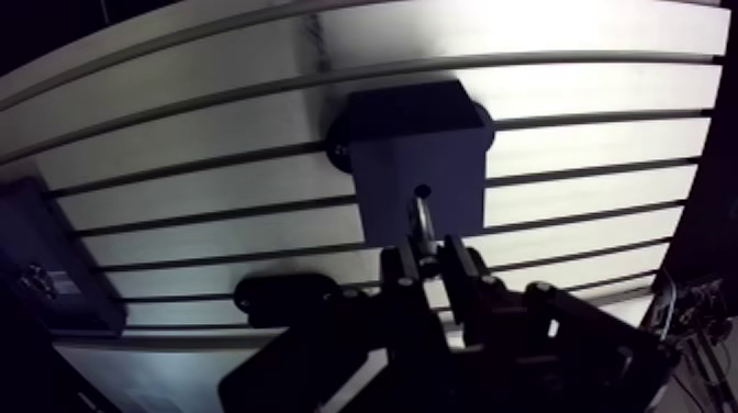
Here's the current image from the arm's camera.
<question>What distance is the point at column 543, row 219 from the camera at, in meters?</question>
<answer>around 0.338 meters</answer>
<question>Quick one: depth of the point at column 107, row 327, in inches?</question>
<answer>around 16.2 inches</answer>
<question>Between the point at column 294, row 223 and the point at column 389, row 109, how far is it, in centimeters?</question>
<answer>around 14.1 centimeters</answer>
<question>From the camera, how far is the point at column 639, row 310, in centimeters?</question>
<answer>around 40.8 centimeters</answer>
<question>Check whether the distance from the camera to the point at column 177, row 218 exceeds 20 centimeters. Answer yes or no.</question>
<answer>yes</answer>
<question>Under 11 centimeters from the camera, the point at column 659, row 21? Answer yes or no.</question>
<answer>no</answer>
